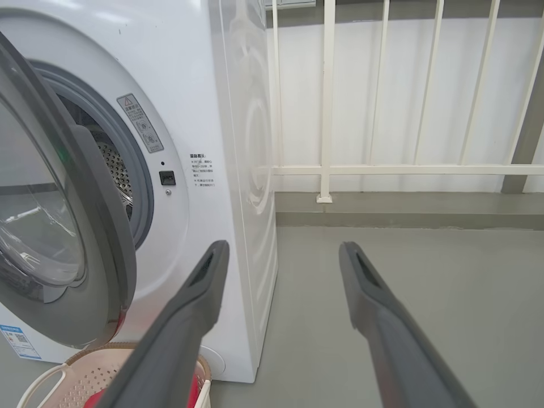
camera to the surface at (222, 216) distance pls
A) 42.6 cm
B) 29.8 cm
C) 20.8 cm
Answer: A
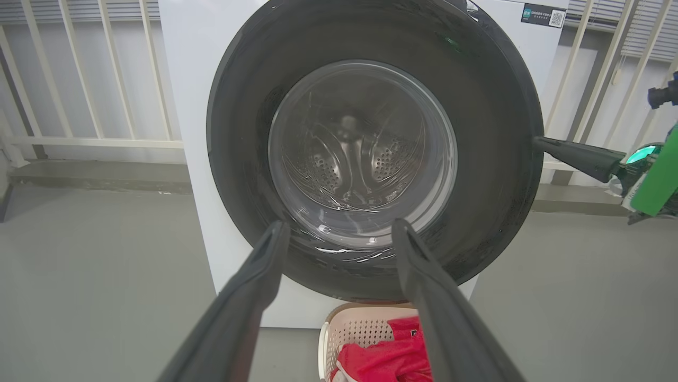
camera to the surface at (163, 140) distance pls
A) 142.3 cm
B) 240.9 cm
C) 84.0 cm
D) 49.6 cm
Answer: A
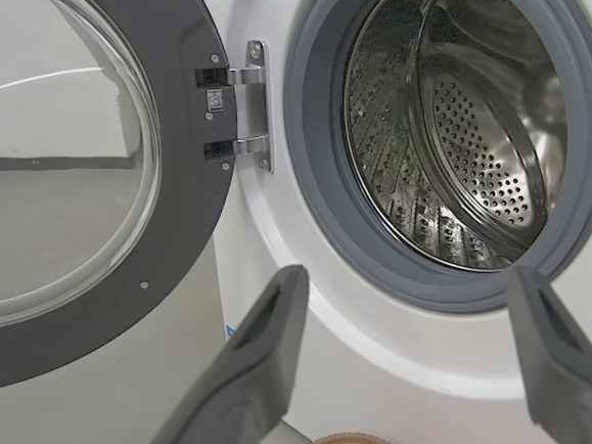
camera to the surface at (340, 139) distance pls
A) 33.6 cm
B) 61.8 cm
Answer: B
